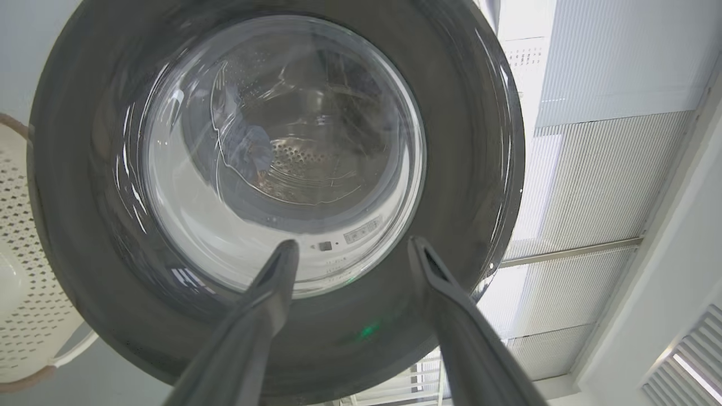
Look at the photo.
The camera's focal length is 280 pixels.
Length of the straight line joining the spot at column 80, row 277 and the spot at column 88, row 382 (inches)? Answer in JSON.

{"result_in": 15.6}

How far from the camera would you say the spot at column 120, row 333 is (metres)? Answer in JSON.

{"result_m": 0.243}

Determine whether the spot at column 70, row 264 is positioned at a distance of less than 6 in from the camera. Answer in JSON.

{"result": false}

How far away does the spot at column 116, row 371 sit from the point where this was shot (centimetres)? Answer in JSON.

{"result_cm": 52.2}

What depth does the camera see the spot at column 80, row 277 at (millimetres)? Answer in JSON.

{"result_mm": 244}

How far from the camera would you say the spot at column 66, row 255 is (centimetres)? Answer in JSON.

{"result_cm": 24.1}

